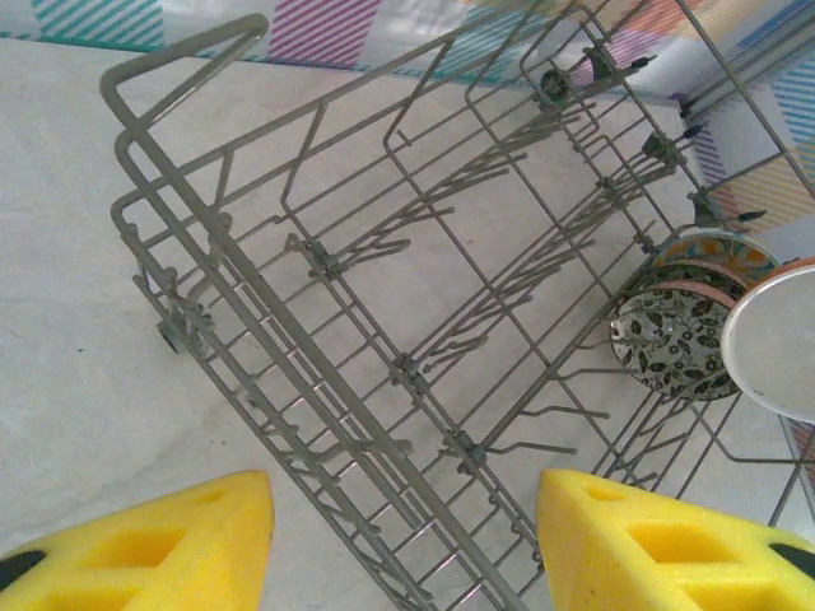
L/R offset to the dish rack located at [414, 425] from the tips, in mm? 12 mm to the right
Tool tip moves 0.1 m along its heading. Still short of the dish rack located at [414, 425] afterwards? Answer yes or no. Yes
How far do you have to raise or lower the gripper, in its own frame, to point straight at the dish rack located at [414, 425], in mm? 196 mm down
